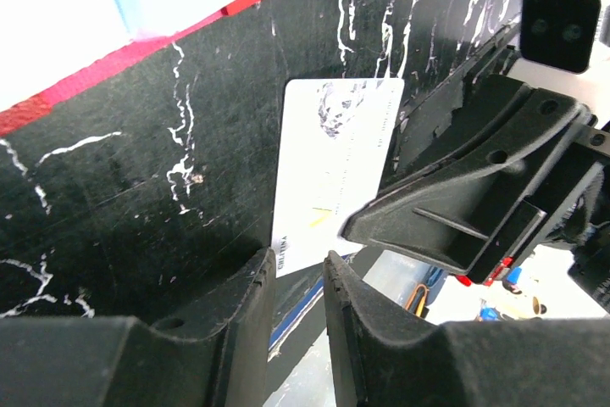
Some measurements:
Horizontal alignment with the pale credit card requires moving which way, left or right?
right
How far does the TCP still need to travel forward to reach the level of the pale credit card? [centimetres] Just the number.
3.9
